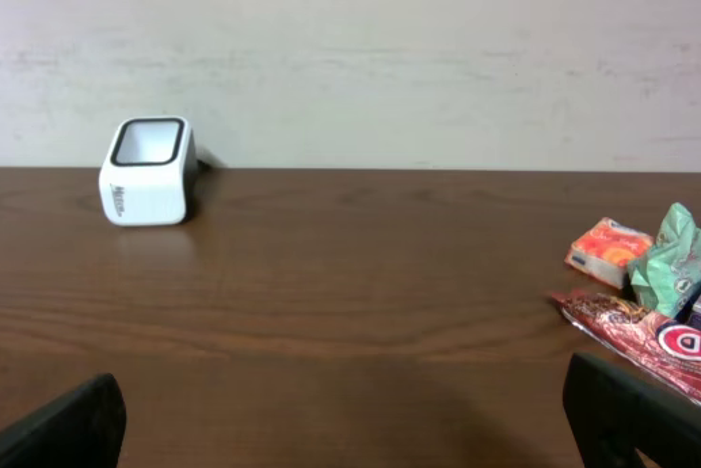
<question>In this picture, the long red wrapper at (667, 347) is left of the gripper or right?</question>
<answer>right</answer>
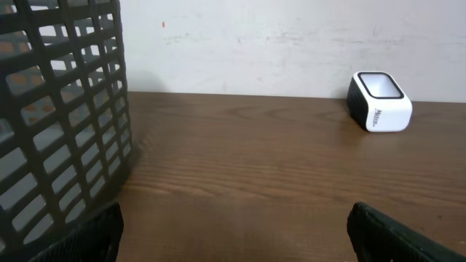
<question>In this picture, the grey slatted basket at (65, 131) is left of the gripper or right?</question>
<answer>left</answer>
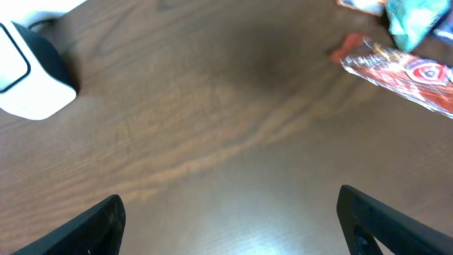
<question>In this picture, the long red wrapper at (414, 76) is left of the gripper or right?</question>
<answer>right</answer>
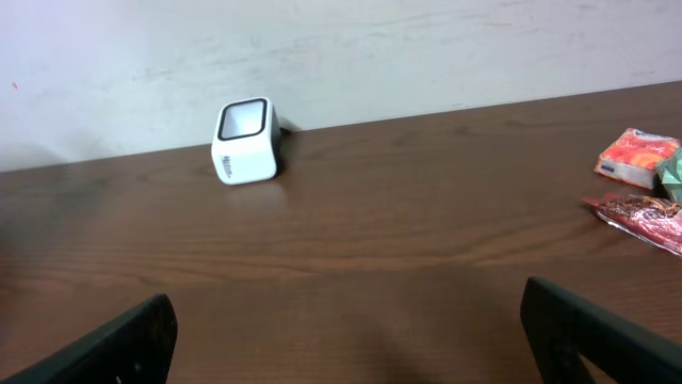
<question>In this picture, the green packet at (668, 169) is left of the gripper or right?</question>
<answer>right</answer>
